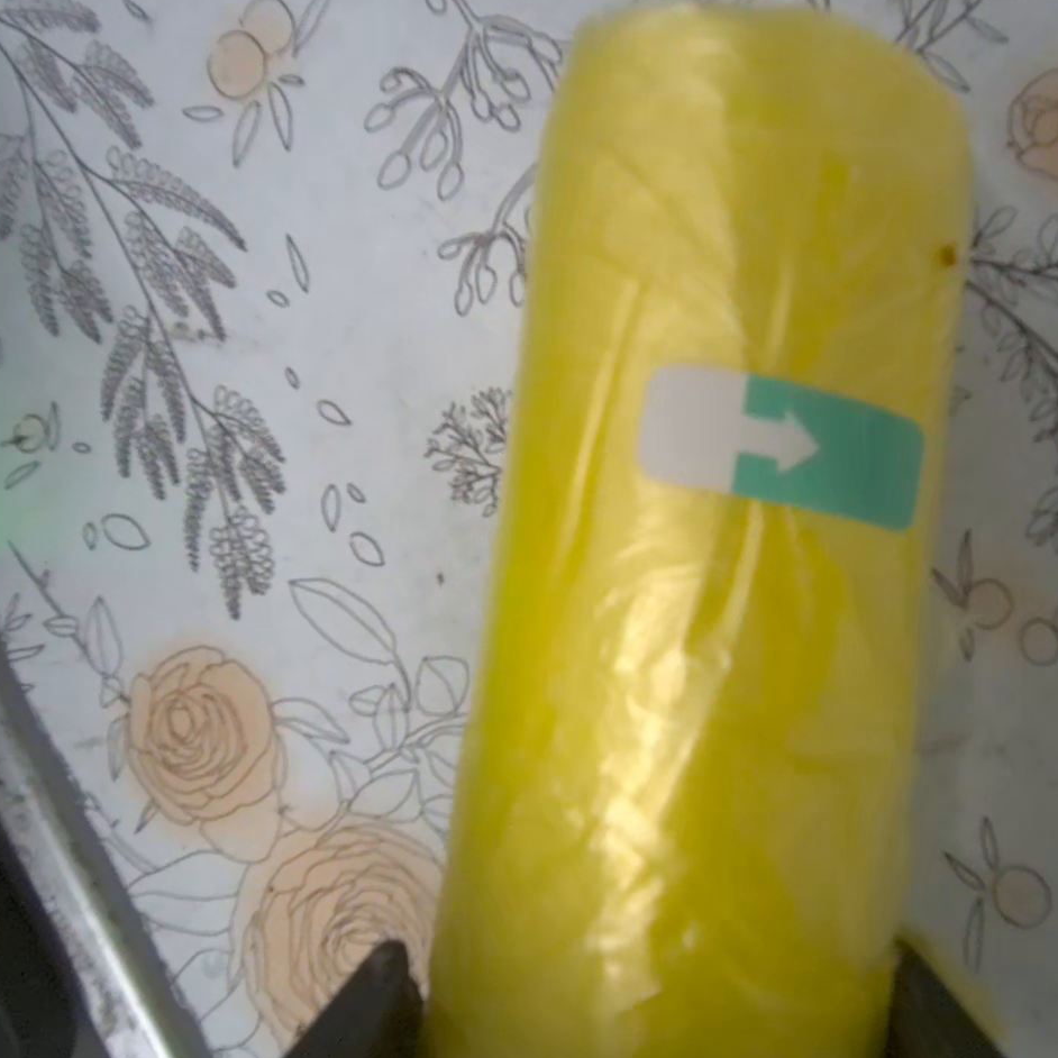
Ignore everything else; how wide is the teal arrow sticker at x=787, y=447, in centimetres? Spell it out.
One centimetre
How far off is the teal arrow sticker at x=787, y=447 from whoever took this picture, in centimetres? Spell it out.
Seven centimetres
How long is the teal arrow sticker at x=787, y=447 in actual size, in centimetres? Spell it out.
Three centimetres
